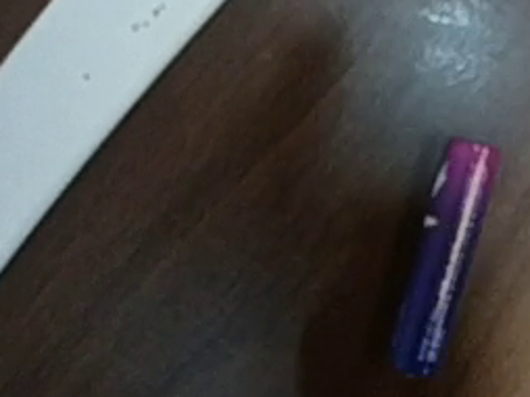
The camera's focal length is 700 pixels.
i need the depth for the bluish-purple battery at (462, 191)
(in inches) Tell me briefly.
The bluish-purple battery at (462, 191) lies at roughly 4.8 in from the camera.

How long do you think the bluish-purple battery at (462, 191) is? (in inches) Tell me briefly.
The longest visible dimension of the bluish-purple battery at (462, 191) is 1.7 in.

